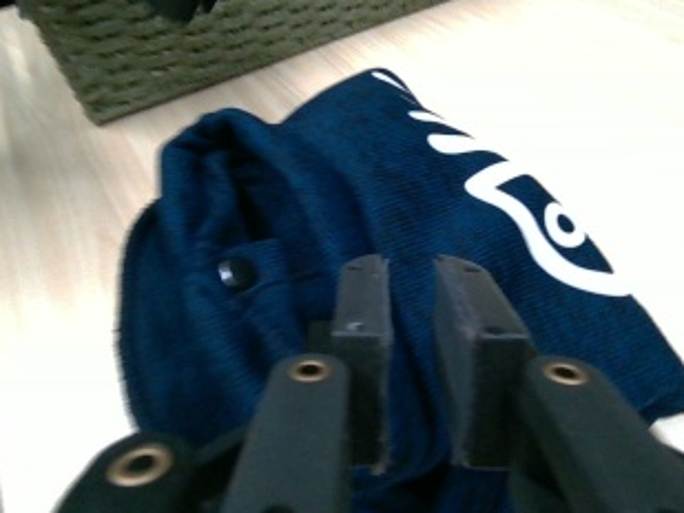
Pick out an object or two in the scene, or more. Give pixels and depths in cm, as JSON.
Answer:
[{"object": "garment", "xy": [355, 182], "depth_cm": 18.6}]

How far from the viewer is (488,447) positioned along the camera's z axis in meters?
0.08

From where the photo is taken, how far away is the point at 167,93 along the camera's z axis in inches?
13.83

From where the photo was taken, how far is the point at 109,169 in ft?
1.04

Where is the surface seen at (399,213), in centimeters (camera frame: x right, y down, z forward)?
(2.1, -1.6, 17.8)

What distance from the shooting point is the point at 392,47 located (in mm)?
378

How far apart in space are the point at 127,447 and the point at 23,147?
353 mm

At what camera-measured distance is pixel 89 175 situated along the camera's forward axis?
31.4 centimetres

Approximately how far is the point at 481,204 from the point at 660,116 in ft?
0.67

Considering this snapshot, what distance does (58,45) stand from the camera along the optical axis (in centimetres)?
30.0

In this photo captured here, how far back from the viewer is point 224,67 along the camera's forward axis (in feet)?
1.18

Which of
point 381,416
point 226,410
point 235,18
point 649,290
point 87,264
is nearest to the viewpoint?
point 381,416

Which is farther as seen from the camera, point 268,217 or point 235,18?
point 235,18

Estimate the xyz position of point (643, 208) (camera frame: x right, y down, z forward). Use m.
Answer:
(0.162, -0.026, 0.252)

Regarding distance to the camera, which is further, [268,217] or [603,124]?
[603,124]

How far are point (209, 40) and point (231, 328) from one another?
25.5 cm

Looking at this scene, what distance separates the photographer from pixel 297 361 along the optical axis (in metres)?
0.07

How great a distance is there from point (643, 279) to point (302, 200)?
0.552 ft
